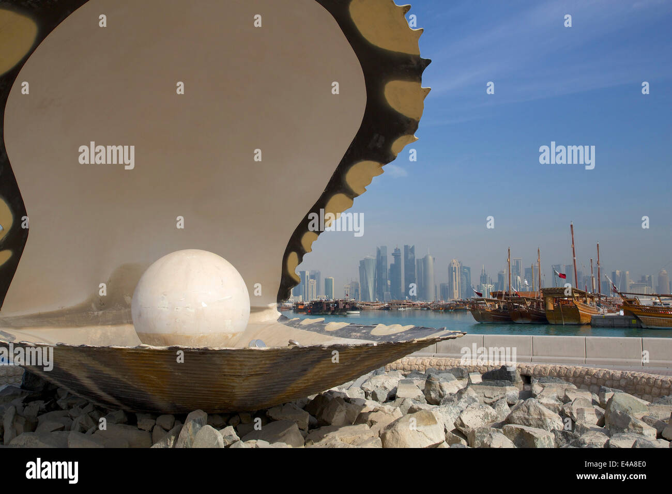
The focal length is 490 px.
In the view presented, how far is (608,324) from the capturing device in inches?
2095

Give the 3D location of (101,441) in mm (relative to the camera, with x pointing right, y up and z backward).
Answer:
(-2067, -1713, -4281)

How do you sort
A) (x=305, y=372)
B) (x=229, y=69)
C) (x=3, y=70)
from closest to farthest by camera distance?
(x=305, y=372) < (x=3, y=70) < (x=229, y=69)

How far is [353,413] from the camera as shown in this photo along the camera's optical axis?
5098mm

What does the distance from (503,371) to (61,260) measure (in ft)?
22.1

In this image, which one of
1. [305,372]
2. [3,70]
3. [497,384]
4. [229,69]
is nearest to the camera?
[305,372]

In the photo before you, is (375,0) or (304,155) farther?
(304,155)

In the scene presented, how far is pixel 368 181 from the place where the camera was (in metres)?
6.23

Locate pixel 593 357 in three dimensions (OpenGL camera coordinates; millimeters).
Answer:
(4771, -2053, -9008)

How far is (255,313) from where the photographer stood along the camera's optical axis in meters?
7.17

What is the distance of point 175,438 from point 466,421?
2857mm

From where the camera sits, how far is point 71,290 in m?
6.93

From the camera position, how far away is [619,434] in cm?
455

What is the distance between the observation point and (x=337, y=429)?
4676 mm

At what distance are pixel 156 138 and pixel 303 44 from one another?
242 cm

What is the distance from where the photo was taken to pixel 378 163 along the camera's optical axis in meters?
5.97

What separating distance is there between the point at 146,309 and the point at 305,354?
208cm

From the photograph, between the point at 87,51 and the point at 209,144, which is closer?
the point at 87,51

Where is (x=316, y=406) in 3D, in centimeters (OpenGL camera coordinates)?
(-21, -174, -530)

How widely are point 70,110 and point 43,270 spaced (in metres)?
2.27

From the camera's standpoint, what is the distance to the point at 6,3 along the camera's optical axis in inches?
166

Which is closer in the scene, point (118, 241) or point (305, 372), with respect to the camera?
point (305, 372)

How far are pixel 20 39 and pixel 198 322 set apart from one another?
10.4 feet
